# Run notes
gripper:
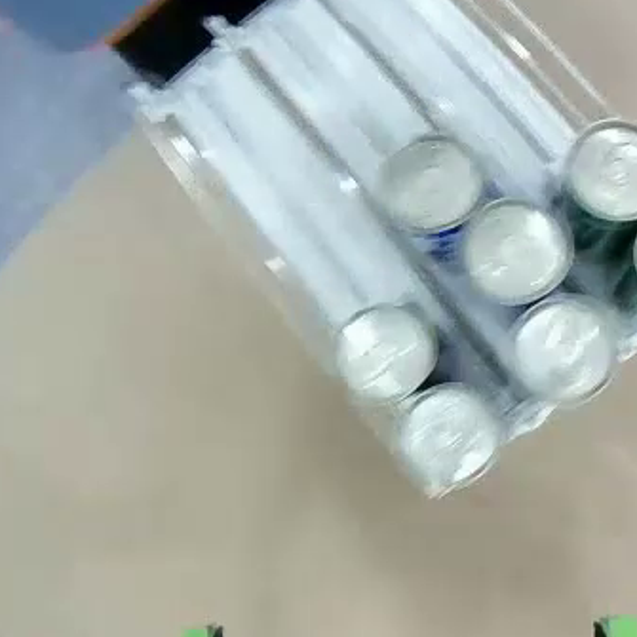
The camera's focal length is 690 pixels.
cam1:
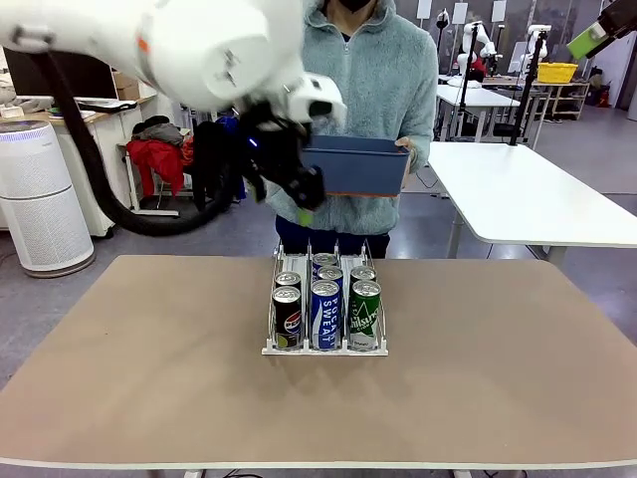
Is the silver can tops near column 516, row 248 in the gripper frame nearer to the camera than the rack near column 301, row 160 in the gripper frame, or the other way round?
silver can tops
